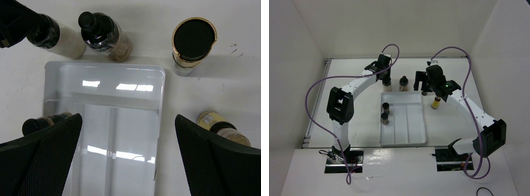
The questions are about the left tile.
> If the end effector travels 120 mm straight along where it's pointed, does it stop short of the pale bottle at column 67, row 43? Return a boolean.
true
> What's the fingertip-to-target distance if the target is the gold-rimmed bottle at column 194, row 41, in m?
roughly 0.101 m
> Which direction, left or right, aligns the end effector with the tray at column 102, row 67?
left
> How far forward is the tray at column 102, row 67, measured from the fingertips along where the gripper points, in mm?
roughly 205 mm
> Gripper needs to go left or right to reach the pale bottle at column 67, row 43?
left
